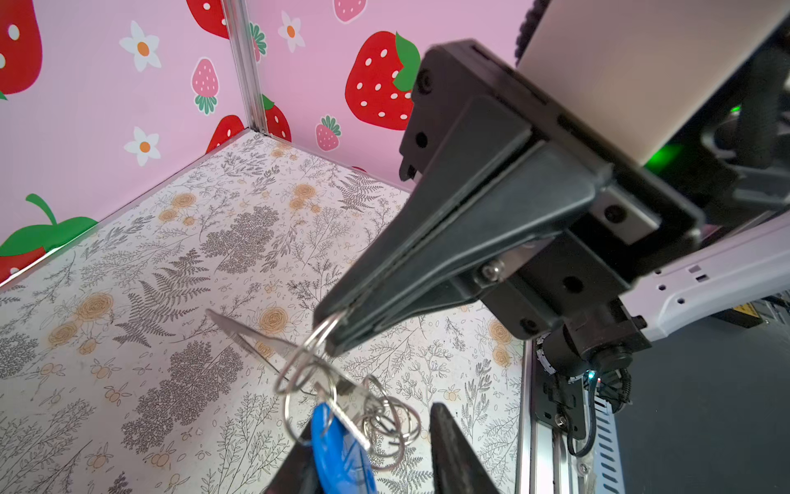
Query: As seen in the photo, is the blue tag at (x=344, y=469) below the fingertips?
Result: yes
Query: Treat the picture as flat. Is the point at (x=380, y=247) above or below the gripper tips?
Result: above
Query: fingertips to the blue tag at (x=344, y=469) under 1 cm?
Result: no
